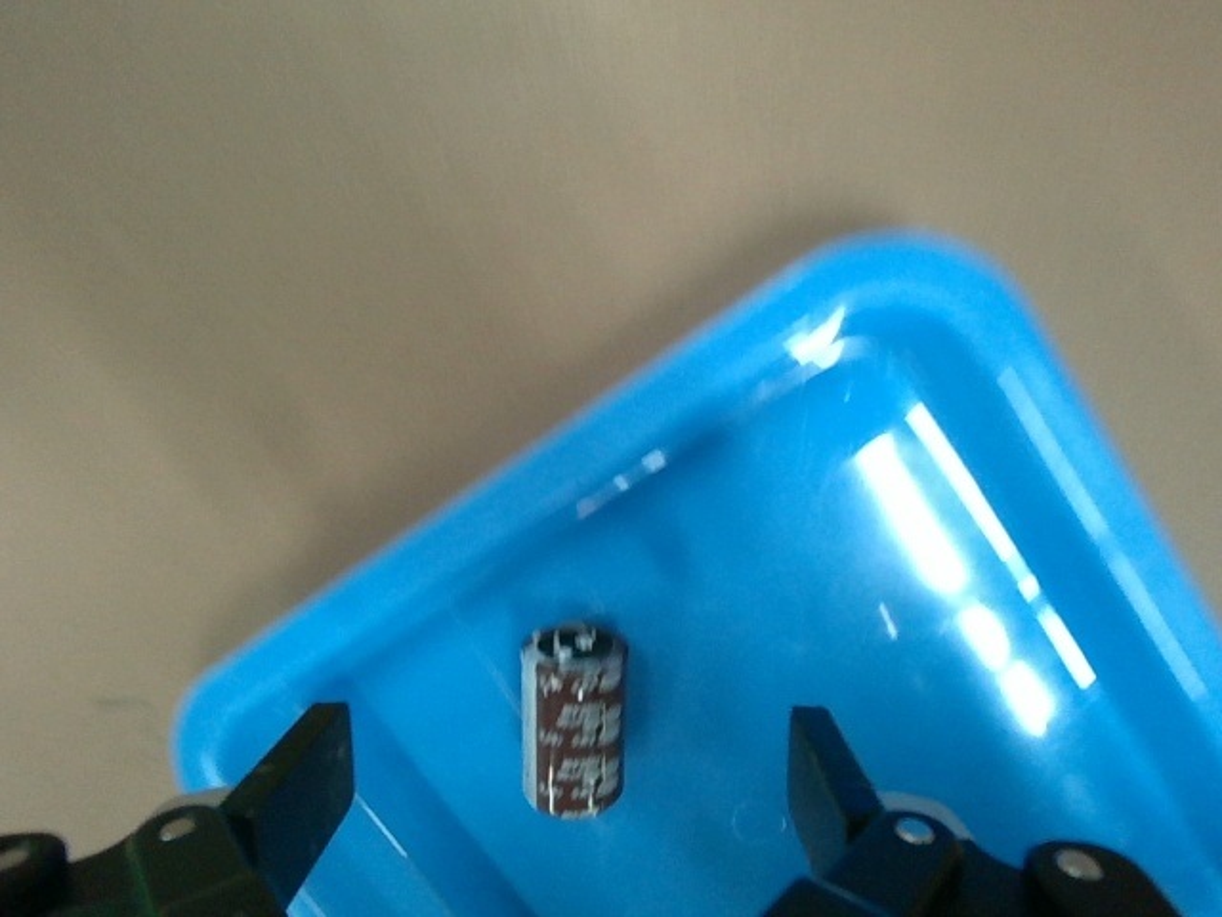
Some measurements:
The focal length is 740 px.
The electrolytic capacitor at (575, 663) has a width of 0.03 metres.
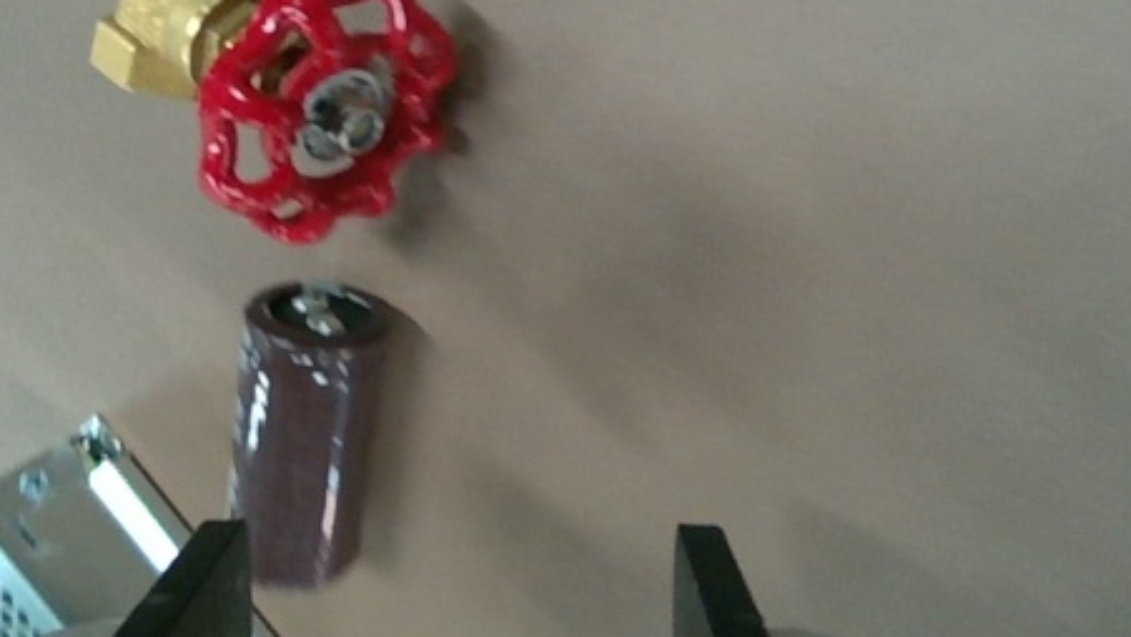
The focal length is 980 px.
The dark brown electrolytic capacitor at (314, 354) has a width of 0.03 metres.
